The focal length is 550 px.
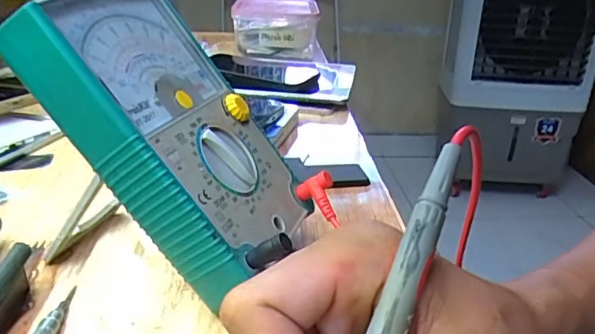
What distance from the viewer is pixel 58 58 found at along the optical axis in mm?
245

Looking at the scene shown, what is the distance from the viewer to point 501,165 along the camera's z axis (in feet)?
6.768

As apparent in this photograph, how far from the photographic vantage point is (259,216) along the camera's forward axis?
0.295 m

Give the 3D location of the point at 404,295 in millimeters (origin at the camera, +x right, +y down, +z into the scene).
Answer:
(31, 37, 154)

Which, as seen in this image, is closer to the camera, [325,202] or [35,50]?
[35,50]

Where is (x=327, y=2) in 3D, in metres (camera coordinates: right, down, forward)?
(0.119, -0.643, 2.178)

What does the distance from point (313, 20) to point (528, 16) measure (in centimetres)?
137.2

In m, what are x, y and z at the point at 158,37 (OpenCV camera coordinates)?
(-0.077, -0.072, 0.312)

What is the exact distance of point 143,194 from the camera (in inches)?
10.08

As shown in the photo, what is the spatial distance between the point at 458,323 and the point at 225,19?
2761 millimetres

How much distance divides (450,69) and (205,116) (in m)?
2.019

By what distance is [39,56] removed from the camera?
0.803 ft

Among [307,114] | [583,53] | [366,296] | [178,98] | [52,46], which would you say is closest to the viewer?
[366,296]

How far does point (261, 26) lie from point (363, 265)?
0.721 meters

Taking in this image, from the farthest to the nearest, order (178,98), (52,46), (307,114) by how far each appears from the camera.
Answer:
(307,114)
(178,98)
(52,46)

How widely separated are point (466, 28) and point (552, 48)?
30.7cm

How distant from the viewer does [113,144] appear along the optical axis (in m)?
0.250

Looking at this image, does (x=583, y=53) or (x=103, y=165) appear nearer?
(x=103, y=165)

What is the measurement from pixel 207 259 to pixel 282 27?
0.617 metres

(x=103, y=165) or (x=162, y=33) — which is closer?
(x=103, y=165)

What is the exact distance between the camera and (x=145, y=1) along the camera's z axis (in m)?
0.318

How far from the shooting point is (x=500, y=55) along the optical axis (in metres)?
1.941

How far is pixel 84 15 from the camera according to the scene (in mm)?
269
